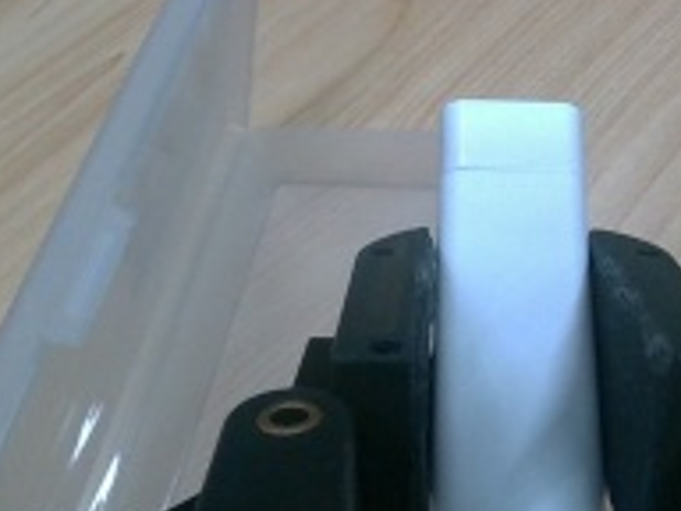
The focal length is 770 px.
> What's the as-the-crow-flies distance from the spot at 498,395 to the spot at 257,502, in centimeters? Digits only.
3.2
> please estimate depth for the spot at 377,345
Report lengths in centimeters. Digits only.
7.6
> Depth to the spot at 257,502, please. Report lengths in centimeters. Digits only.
6.2
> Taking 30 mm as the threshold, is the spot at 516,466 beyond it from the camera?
yes
